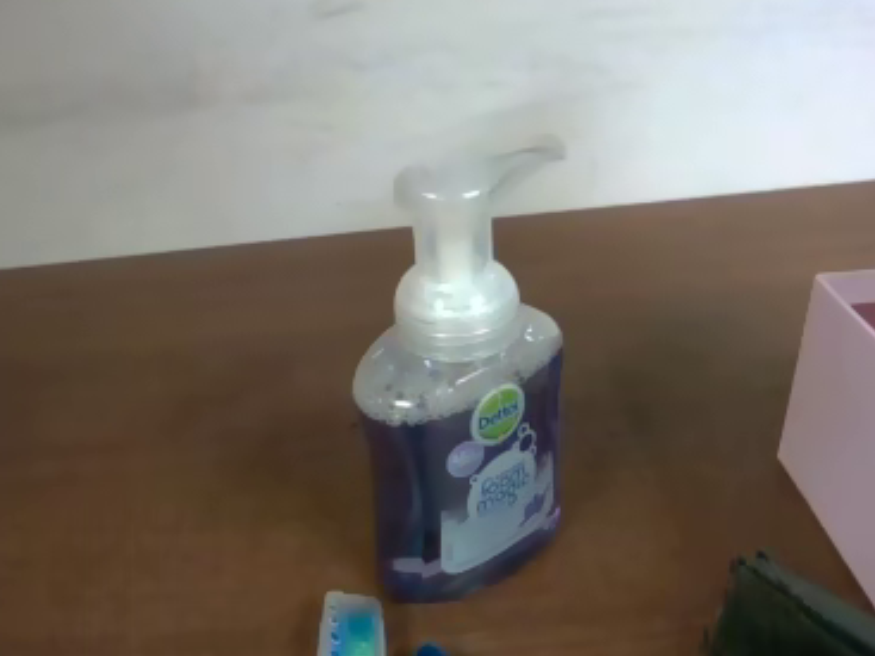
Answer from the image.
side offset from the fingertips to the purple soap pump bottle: right by 3.6 centimeters
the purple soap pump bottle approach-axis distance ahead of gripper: 14.9 centimeters
